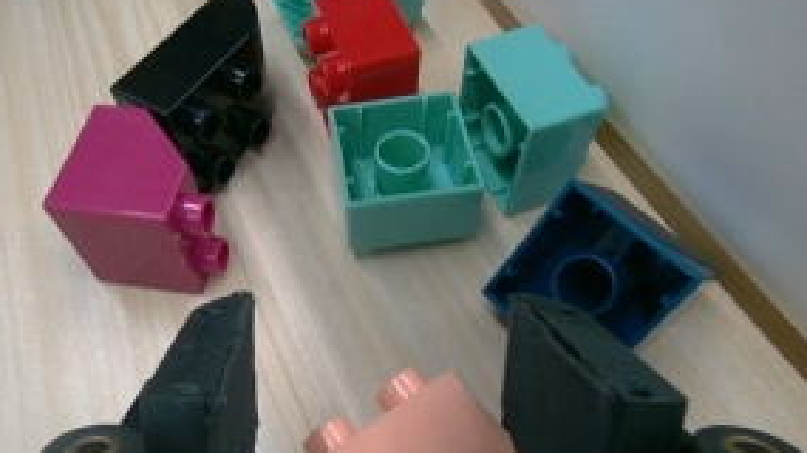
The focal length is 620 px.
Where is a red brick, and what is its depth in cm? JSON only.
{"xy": [366, 38], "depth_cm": 15.1}
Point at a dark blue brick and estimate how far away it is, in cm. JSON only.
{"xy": [596, 264], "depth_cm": 12.7}
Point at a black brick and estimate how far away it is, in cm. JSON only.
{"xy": [202, 80], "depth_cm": 14.8}
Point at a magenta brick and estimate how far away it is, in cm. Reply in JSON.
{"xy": [128, 199], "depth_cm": 13.1}
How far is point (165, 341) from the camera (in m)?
0.148
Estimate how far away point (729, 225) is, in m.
0.130
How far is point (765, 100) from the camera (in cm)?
11.1
